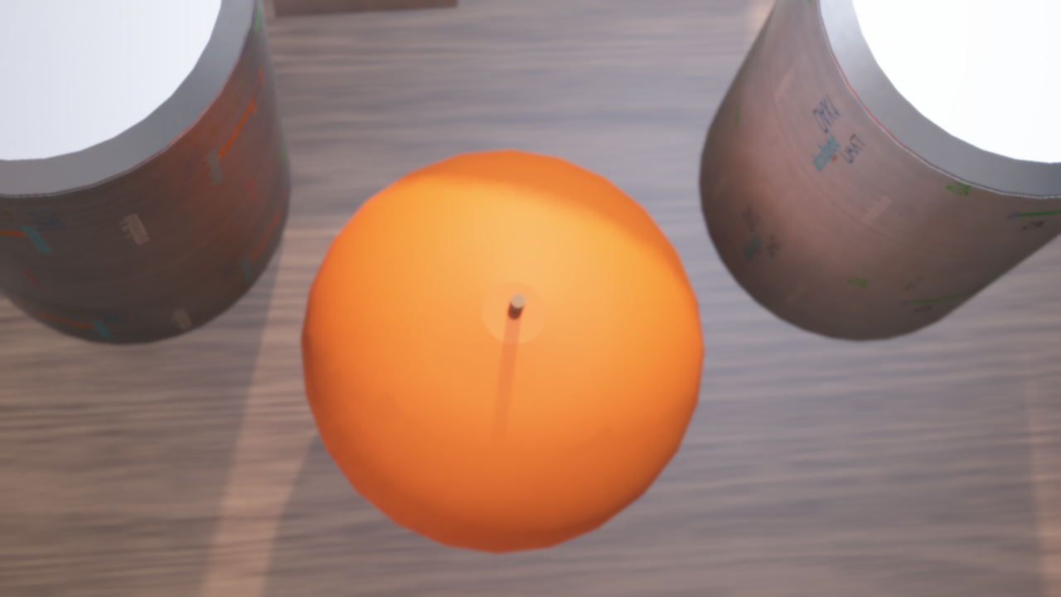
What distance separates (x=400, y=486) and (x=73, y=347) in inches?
3.55

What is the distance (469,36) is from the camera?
1.346ft

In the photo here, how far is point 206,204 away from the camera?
318 millimetres

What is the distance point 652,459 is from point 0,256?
0.12 metres

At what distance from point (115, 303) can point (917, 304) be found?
0.487 feet

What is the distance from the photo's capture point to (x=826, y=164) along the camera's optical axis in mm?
315

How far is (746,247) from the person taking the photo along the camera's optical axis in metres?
0.38

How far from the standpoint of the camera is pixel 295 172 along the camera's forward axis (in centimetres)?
40.1

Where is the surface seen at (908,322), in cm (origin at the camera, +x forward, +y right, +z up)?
(38.0, 7.4, -0.5)

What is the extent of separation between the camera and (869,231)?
12.82 inches

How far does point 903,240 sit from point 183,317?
0.14 m

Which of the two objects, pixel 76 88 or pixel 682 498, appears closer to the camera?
pixel 76 88

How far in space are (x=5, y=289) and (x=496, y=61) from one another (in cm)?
11.4

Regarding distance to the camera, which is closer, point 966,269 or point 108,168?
point 108,168

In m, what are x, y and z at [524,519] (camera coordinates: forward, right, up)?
(0.338, -0.001, -0.039)

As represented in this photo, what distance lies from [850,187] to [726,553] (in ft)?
0.34

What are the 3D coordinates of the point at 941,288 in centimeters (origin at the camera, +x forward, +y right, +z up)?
(35.0, 7.4, 0.2)

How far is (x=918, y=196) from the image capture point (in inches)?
11.86

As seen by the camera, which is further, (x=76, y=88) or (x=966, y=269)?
(x=966, y=269)

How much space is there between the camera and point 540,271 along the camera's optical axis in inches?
13.00

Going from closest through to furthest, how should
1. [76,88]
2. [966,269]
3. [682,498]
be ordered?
[76,88], [966,269], [682,498]

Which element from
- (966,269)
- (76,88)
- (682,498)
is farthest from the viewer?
(682,498)

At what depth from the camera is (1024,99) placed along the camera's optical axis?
11.26 inches
